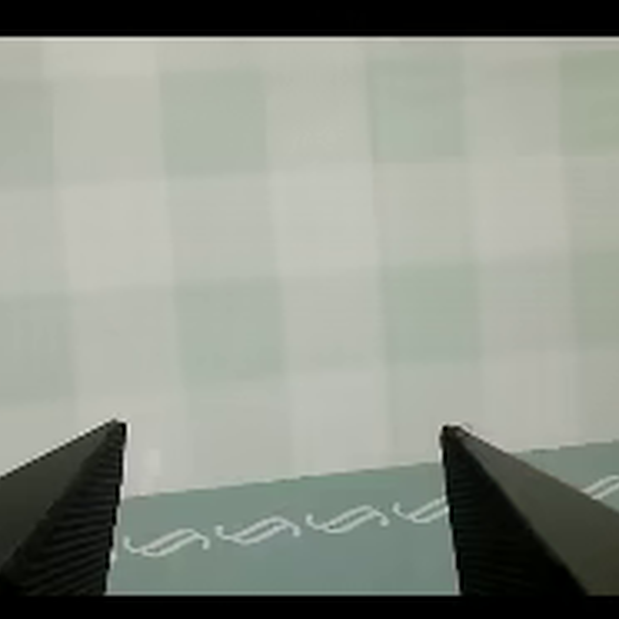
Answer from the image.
Relative to the camera, the surface at [74, 404] sits at a depth of 29 centimeters.
In the real scene, the surface at [231, 317] and the surface at [404, 404] are separated by 8 centimeters, point to point.
As the crow flies, the surface at [88, 524] to the surface at [111, 414] is 20 centimeters.
The distance from the camera to the surface at [404, 404] is 31 centimeters.
